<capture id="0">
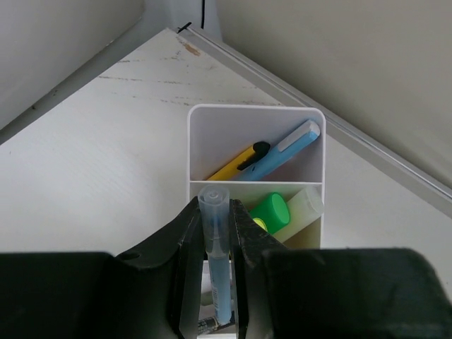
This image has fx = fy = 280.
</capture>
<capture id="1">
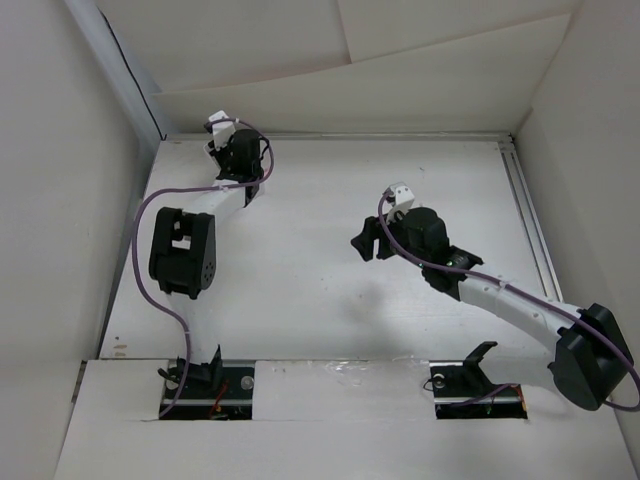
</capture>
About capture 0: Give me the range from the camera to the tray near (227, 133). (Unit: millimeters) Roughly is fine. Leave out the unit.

219

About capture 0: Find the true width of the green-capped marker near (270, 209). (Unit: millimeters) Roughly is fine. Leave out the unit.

21

